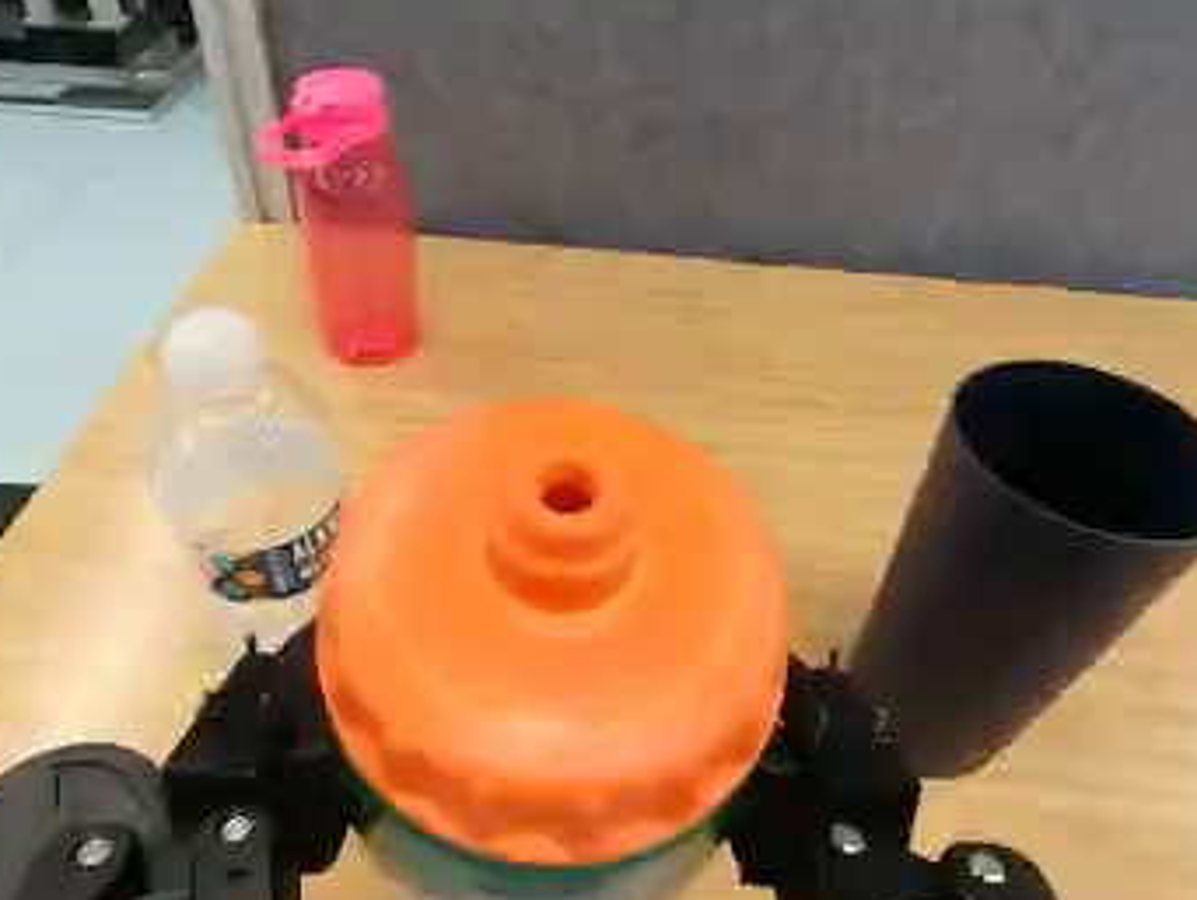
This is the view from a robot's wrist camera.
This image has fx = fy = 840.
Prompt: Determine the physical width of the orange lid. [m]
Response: 0.065 m or so.

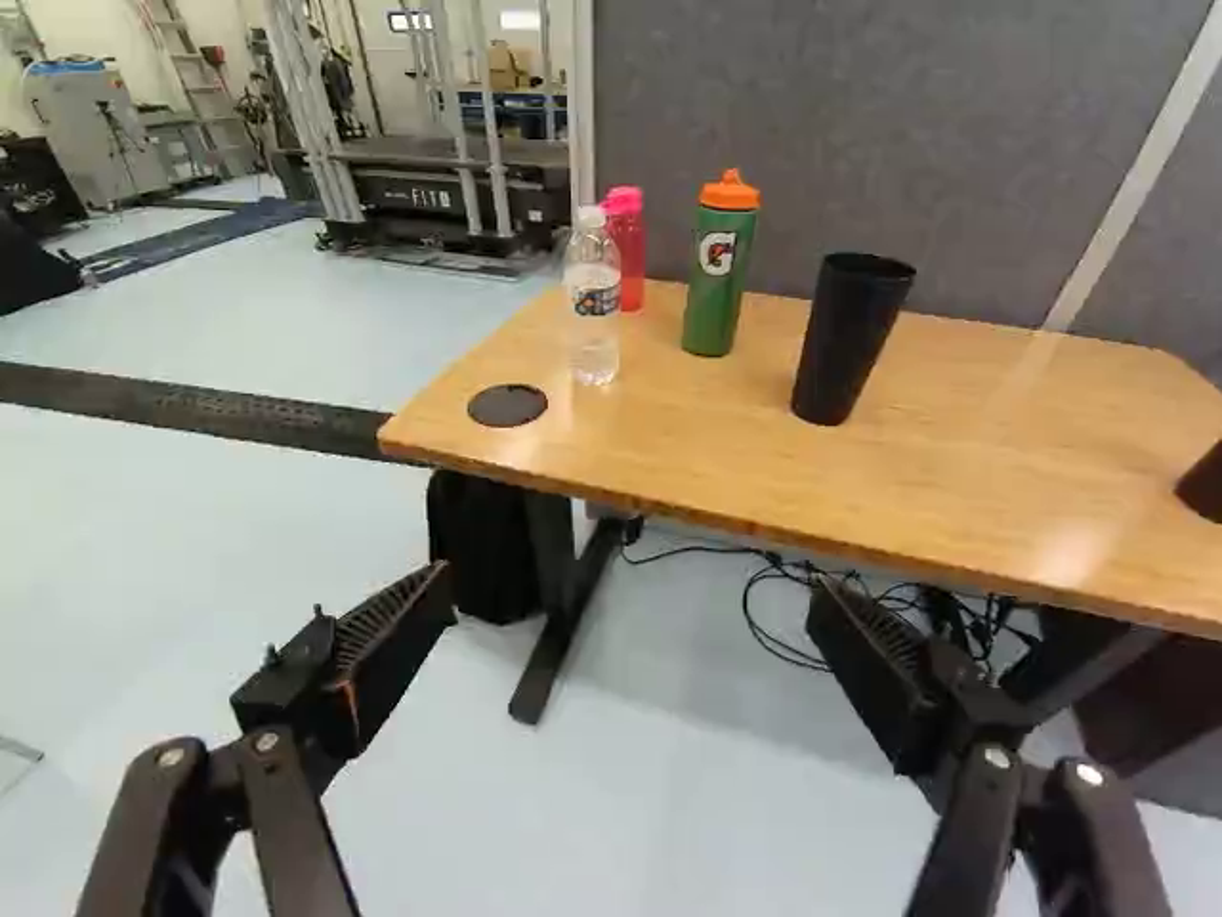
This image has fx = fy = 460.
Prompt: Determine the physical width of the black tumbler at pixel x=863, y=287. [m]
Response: 0.073 m or so.

